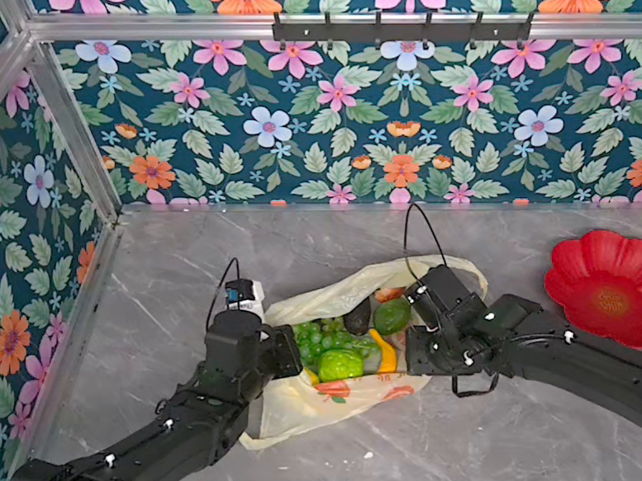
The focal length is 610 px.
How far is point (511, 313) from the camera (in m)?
0.650
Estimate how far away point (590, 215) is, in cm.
123.0
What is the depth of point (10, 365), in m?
0.952
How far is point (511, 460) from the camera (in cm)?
90.2
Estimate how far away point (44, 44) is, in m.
0.970
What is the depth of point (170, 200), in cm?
125.9
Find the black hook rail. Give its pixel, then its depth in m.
(378, 31), 0.944 m
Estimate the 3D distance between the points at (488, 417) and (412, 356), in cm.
22.8
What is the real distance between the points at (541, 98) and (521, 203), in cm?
25.2
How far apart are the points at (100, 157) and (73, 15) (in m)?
0.296
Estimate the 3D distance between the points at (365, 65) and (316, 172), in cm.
25.2
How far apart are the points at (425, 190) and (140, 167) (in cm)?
57.0
